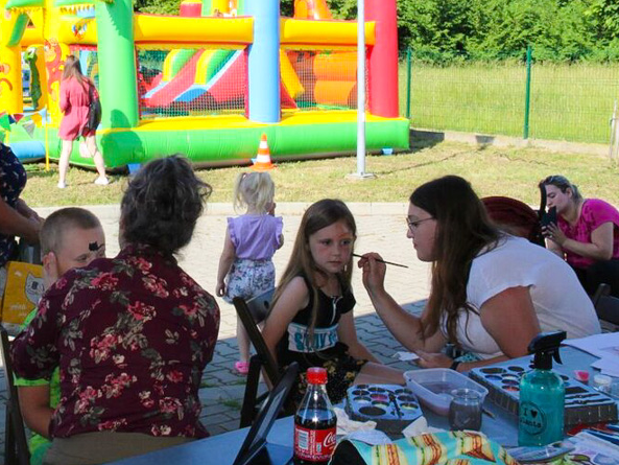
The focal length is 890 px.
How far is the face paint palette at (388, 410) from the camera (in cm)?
232.0
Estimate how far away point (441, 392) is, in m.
2.504
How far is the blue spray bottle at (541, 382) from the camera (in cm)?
214.8
